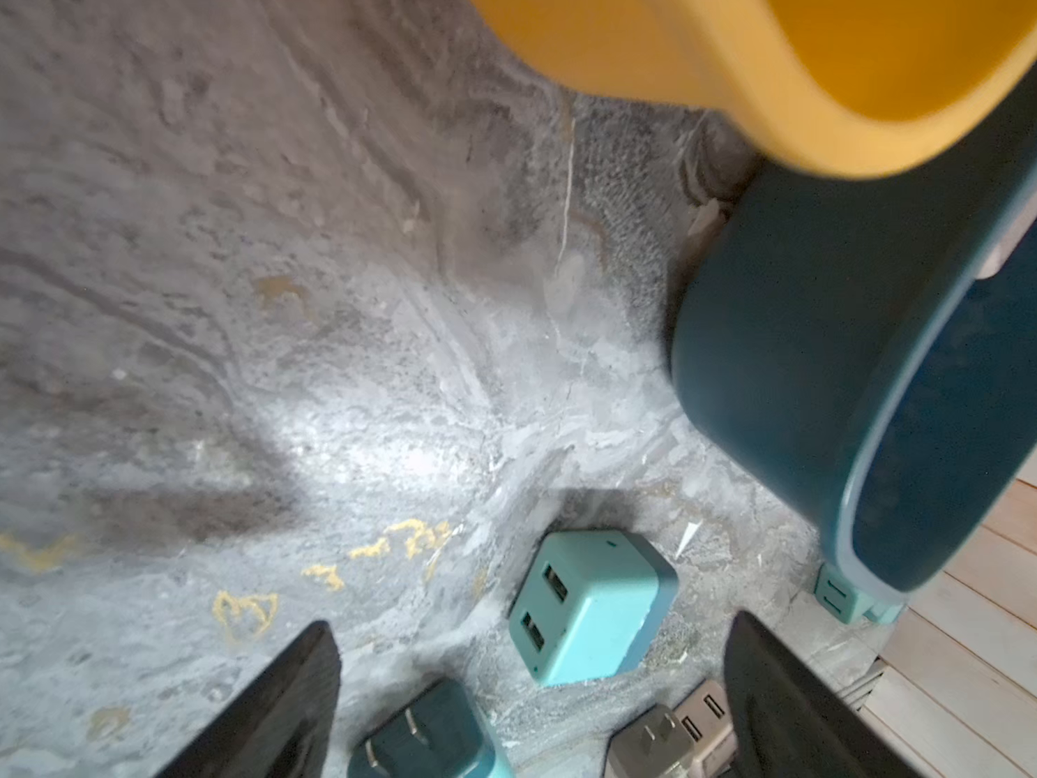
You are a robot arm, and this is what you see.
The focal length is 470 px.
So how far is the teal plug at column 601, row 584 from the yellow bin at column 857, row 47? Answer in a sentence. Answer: From the teal plug at column 601, row 584 to the yellow bin at column 857, row 47 it is 132 mm.
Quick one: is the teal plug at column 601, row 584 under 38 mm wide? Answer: No
